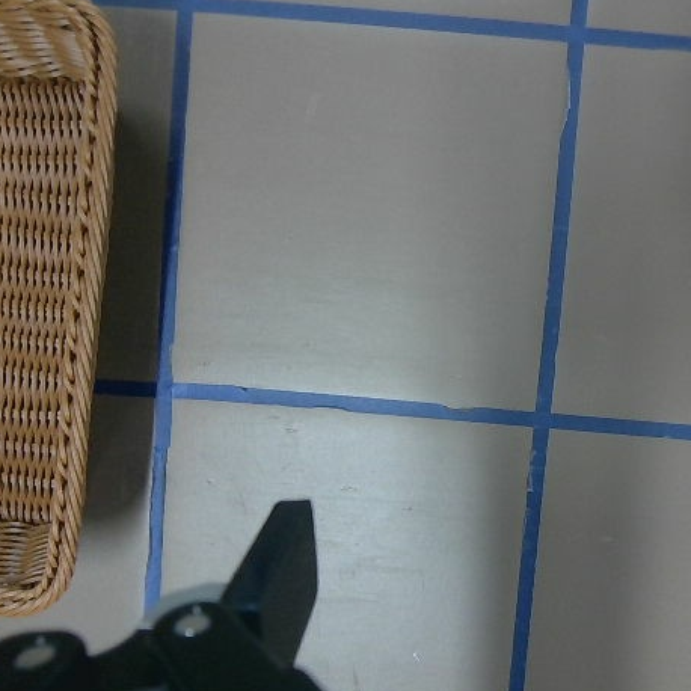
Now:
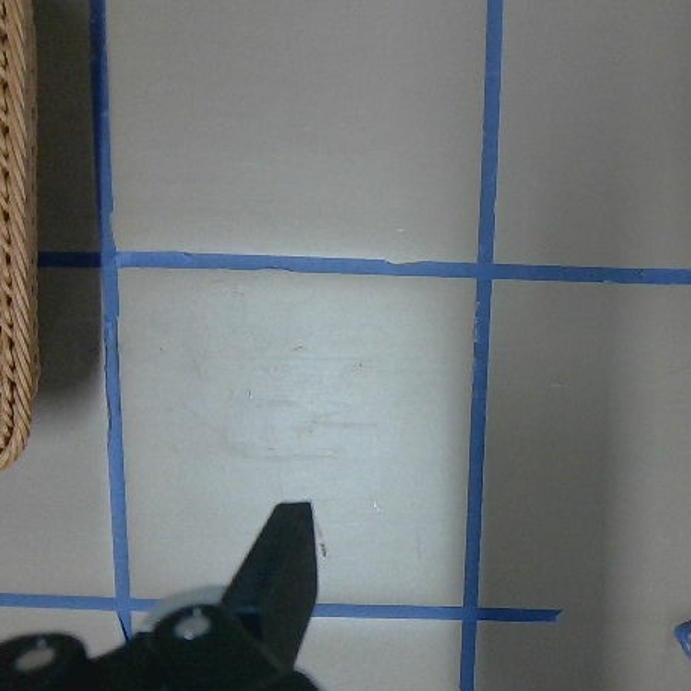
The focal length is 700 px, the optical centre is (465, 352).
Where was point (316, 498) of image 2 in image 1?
[354, 642]
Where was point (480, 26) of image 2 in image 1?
[549, 181]
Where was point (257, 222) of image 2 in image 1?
[316, 360]
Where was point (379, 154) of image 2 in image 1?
[442, 300]
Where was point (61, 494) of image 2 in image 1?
[94, 624]
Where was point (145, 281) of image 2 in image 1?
[199, 413]
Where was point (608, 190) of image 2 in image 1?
[670, 346]
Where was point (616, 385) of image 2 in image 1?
[672, 544]
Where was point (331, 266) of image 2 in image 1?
[387, 407]
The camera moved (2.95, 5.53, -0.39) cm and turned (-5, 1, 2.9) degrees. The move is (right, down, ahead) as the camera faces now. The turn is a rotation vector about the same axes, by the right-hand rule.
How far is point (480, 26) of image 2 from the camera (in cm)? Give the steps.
Match in image 1: (549, 181)
Lens distortion: small
Corrected for the turn = (549, 181) rotated by (5, -1, -2.9) degrees = (528, 111)
Shift in y = 111 - 26 = 85 px
Pixels from centre = 111 - 352 = -241 px
Depth = (focal length × move down - pixels from centre × move ahead) / shift = (700 × 5.53 - (-241) × (-0.39)) / 85 = (3871 - 93.99) / 85 = 3777.01 / 85 = 44.4 cm
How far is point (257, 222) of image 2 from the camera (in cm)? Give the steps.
Match in image 1: (316, 360)
Lens distortion: small
Corrected for the turn = (316, 360) rotated by (5, -1, -2.9) degrees = (302, 307)
Shift in y = 307 - 222 = 85 px
Pixels from centre = 307 - 352 = -45 px
Depth = (focal length × move down - pixels from centre × move ahead) / shift = (700 × 5.53 - (-45) × (-0.39)) / 85 = (3871 - 17.55) / 85 = 3853.45 / 85 = 45.3 cm
